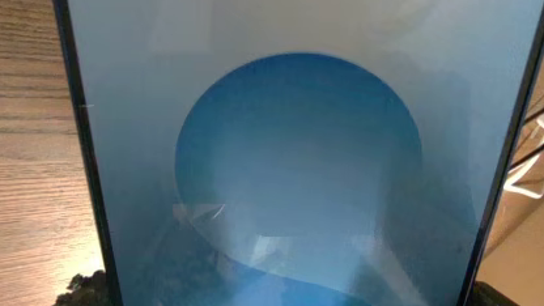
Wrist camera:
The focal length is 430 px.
<question>How much distance separates the camera from the point at (18,194)?
(A) 14 inches (B) 7 inches (C) 30 inches</question>
<answer>(B) 7 inches</answer>
<question>What distance is the phone at (298,139) from the camera at? Use inches. No need to be exact.</question>
<answer>3 inches</answer>
<question>Of the point at (15,241) and the point at (69,271), which one is farther from the camera?
(A) the point at (69,271) (B) the point at (15,241)</question>
<answer>(A) the point at (69,271)</answer>
<question>Which is nearest the camera out of the point at (340,304) and the point at (314,34)?
(A) the point at (340,304) (B) the point at (314,34)</question>
<answer>(B) the point at (314,34)</answer>
<question>What's the distance from my viewpoint to the point at (68,241)?
(A) 14 inches (B) 8 inches</question>
<answer>(B) 8 inches</answer>
<question>How far does the camera sit from the point at (514,76)?
(A) 2 inches (B) 3 inches</question>
<answer>(B) 3 inches</answer>
<question>how far apart the point at (314,34) and the point at (15,241)
(A) 14 inches (B) 7 inches (C) 3 inches</question>
<answer>(B) 7 inches</answer>
